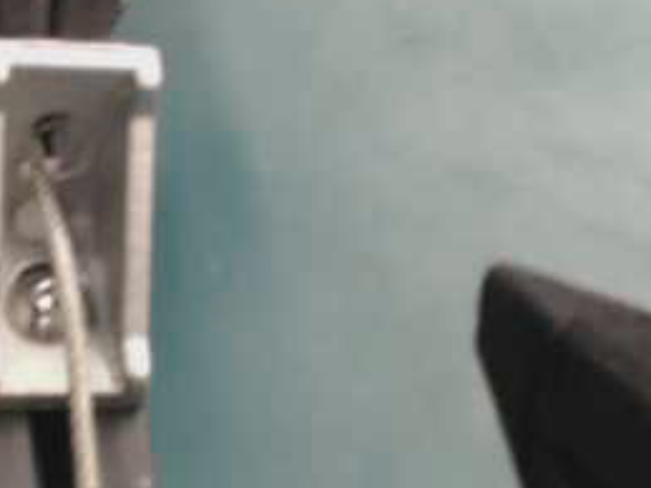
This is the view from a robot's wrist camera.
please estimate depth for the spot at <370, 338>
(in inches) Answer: Roughly 9.1 in.
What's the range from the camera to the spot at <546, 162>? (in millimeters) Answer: Roughly 267 mm.
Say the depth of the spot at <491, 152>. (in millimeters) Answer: Roughly 265 mm.
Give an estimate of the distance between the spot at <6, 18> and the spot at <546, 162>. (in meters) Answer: Roughly 0.122 m.
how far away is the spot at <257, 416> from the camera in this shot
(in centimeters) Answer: Roughly 21.8 cm.
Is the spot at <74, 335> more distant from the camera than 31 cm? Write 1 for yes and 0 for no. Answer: 0
